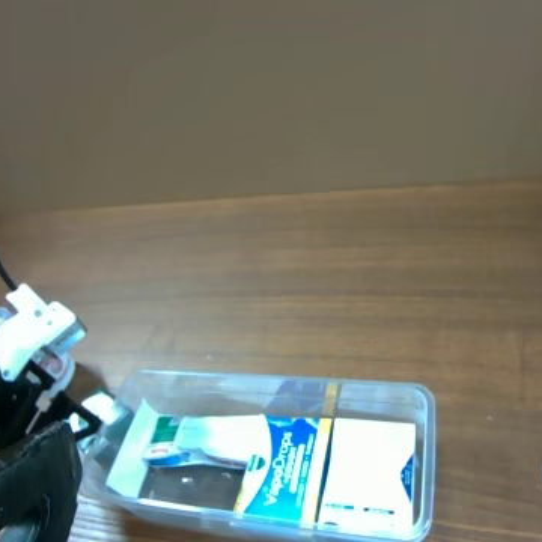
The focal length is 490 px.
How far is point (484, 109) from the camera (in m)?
0.679
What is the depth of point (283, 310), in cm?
66.5
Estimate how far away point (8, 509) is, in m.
0.073
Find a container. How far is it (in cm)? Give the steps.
Position in the image: (187, 496)
Endpoints: (89, 449), (433, 464)
Apparent size = √((433 − 89)² + (464 − 449)²) = 344 px
Actual size ≈ 32.8 cm
Distance from the camera = focal length × actual size / apparent size = 490 × 32.8 / 344 = 46.7 cm
